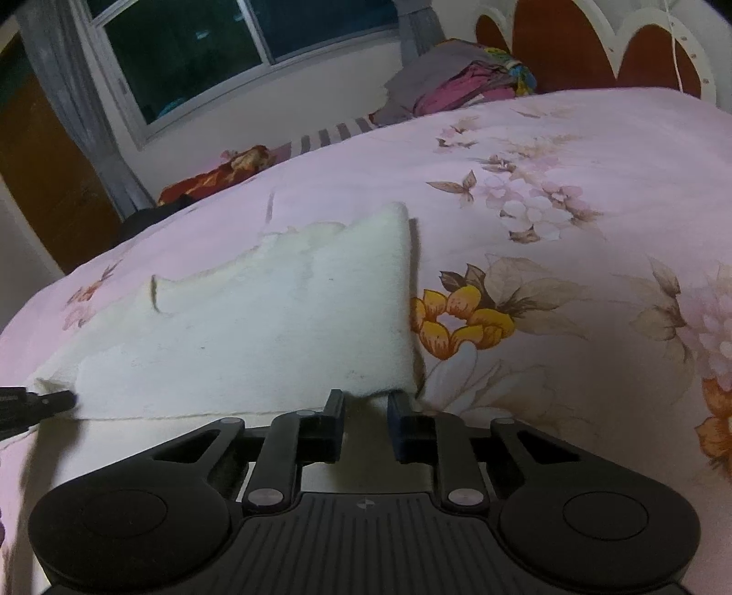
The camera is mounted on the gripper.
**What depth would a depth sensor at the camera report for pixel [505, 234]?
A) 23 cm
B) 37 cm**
A) 23 cm

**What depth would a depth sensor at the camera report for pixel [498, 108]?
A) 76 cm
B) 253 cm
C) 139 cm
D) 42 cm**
D) 42 cm

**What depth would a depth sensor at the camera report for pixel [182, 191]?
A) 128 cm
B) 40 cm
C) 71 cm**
A) 128 cm

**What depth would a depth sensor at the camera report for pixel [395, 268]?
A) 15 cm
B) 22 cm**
B) 22 cm

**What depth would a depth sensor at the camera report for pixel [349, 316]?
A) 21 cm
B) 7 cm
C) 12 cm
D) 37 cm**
A) 21 cm

